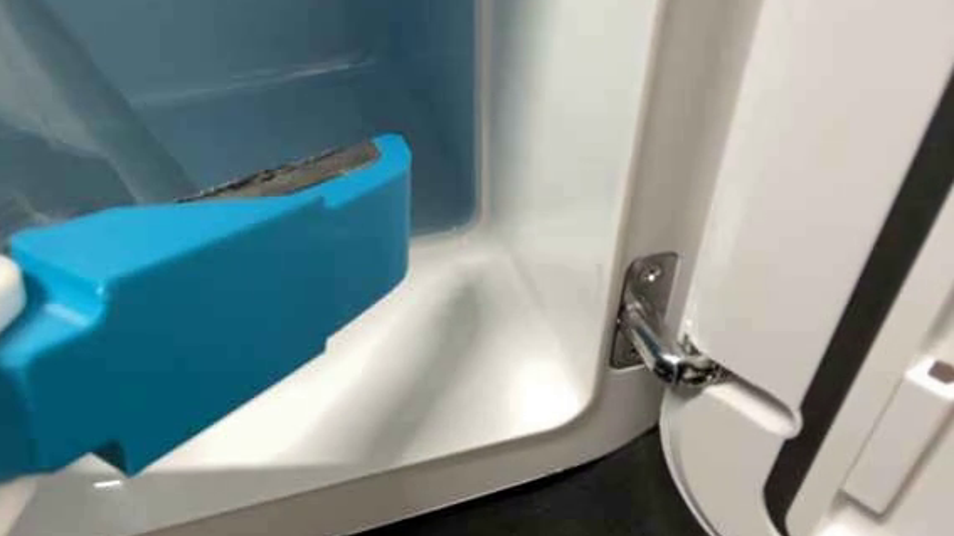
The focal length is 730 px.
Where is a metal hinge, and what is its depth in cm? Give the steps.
Location: (641, 338)
Opposite edges: (627, 270), (674, 385)
Apparent span = sqrt((674 - 627)^2 + (385 - 270)^2) = 124 px
Actual span: about 2.6 cm
Distance from the camera = focal length * actual span / apparent span = 730 * 2.6 / 124 = 15.3 cm
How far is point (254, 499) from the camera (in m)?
0.178
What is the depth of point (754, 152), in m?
0.128
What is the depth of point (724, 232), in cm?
14.0
